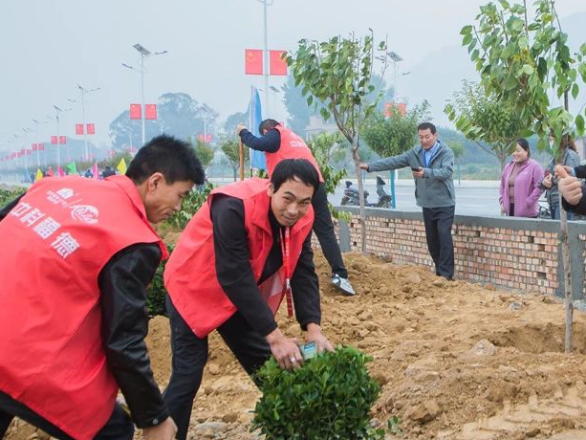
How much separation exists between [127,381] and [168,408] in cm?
106

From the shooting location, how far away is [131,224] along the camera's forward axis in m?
2.93

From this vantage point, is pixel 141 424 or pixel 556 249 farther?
pixel 556 249

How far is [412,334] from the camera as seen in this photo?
7.09 m

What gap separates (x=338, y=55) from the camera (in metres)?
12.3

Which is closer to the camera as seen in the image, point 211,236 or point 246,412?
point 211,236

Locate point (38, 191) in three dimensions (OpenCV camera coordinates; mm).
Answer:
(-830, -89, 3032)

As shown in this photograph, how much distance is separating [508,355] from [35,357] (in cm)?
363

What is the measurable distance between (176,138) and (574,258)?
17.5 ft

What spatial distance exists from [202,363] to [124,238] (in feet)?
4.09

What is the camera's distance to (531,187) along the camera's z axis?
10091 mm

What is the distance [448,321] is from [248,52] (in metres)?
12.6

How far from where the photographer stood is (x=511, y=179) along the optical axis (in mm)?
10238

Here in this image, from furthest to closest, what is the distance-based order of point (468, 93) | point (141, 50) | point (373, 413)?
point (141, 50)
point (468, 93)
point (373, 413)

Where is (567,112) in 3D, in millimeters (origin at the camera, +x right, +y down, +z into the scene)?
(1882, -742, 5967)

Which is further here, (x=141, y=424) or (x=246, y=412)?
(x=246, y=412)

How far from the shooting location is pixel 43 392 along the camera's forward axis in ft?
9.27

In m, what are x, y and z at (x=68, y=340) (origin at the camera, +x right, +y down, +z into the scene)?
(-0.70, 0.38, 2.86)

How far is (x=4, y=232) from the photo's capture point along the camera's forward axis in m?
2.95

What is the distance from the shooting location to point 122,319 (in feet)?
9.32

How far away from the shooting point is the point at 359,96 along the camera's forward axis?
40.9 feet

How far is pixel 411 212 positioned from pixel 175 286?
8.01m

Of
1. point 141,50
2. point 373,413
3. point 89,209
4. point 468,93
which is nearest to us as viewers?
point 89,209
